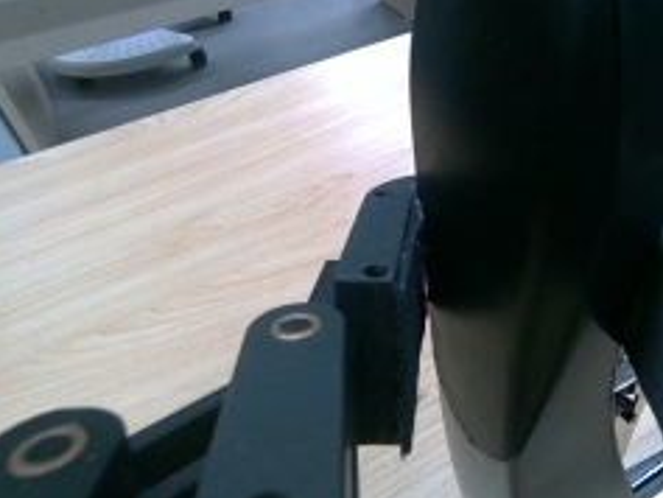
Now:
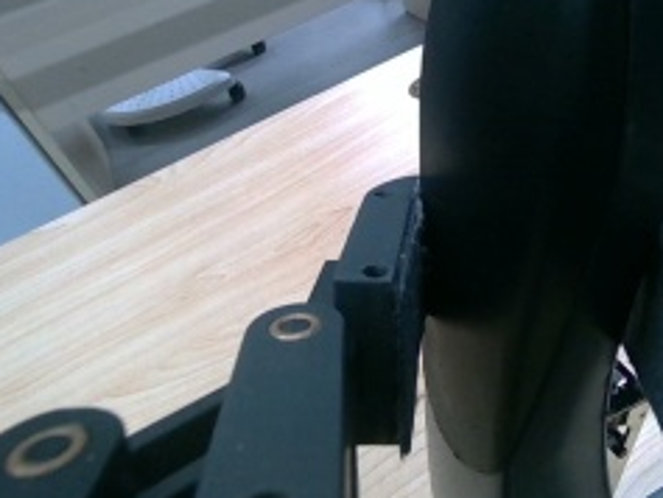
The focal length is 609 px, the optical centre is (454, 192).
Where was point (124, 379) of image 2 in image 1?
[112, 318]
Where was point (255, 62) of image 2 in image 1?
[220, 30]
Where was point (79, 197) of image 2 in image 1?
[19, 142]
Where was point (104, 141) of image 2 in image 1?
[49, 90]
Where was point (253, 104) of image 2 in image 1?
[215, 73]
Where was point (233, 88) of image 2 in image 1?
[194, 53]
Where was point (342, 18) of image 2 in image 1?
out of view
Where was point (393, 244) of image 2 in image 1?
on the gripper
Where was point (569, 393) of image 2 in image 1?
on the gripper
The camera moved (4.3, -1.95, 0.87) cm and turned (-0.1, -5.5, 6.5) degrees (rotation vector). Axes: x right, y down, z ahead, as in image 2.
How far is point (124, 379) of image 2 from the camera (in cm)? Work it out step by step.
In image 1: (112, 318)
Lens distortion: small
Corrected for the turn = (112, 318) rotated by (0.1, 5.5, -6.5) degrees = (200, 344)
Parallax in x = 200 − 124 = 76 px
Pixels from centre = 200 − 454 = -254 px
Depth = (focal length × move right − pixels from centre × move ahead) ÷ parallax = (609 × 4.3 − (-254) × 0.87) ÷ 76 = (2618.7 − (-220.98)) ÷ 76 = 2839.68 ÷ 76 = 37.4 cm
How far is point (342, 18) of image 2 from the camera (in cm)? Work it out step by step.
In image 1: out of view, so can't triangulate
Depth by eye ≈ 229.4 cm
